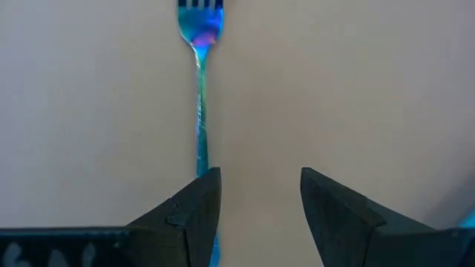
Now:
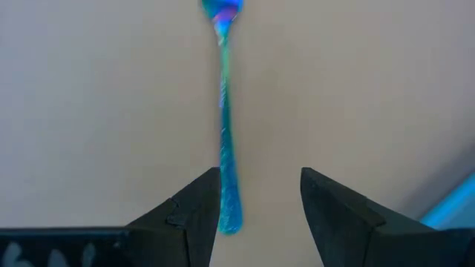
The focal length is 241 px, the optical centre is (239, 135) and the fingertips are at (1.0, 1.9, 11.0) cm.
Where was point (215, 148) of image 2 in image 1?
[192, 161]
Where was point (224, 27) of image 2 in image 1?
[203, 52]
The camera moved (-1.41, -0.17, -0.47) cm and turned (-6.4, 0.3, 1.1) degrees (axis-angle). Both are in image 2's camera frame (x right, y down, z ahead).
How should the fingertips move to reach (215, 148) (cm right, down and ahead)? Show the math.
Match in image 1: (192, 161)
Lens distortion: small
With the camera's turn undone = (192, 161) rotated by (6.4, -0.3, -1.1) degrees = (191, 135)
Shift in x = 191 - 215 = -24 px
Pixels from centre = 191 - 239 = -48 px
Depth = (focal length * move right - pixels from centre * move ahead) / shift = (241 * (-1.41) - (-48) * (-0.47)) / (-24) = (-339.81 - 22.56) / (-24) = -362.37 / (-24) = 15.1 cm
Right of the camera = (x - centre x) * depth / focal length = (215 - 239) * 15.1 / 241 = -1.5 cm
Down from the camera = (y - centre y) * depth / focal length = (148 - 135) * 15.1 / 241 = 0.8 cm
Offset = (right, down, depth) - fingertips = (-1.5, 0.8, 15.1) - (1.0, 1.9, 11.0) = (-2.5, -1.1, 4.1) cm
Between the fingers? no
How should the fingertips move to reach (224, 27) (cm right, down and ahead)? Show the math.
Match in image 1: (203, 52)
Lens distortion: small
With the camera's turn undone = (203, 52) rotated by (6.4, -0.3, -1.1) degrees = (198, 21)
Shift in x = 198 - 224 = -26 px
Pixels from centre = 198 - 239 = -41 px
Depth = (focal length * move right - pixels from centre * move ahead) / shift = (241 * (-1.41) - (-41) * (-0.47)) / (-26) = (-339.81 - 19.27) / (-26) = -359.08 / (-26) = 13.8 cm
Right of the camera = (x - centre x) * depth / focal length = (224 - 239) * 13.8 / 241 = -0.9 cm
Down from the camera = (y - centre y) * depth / focal length = (27 - 135) * 13.8 / 241 = -6.2 cm
Offset = (right, down, depth) - fingertips = (-0.9, -6.2, 13.8) - (1.0, 1.9, 11.0) = (-1.9, -8.1, 2.8) cm
Between the fingers? no
